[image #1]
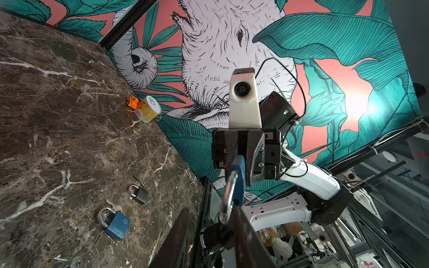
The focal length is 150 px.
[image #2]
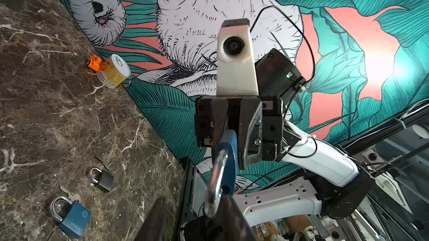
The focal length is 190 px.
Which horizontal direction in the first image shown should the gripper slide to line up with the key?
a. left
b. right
a
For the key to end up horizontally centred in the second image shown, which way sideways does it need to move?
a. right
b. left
a
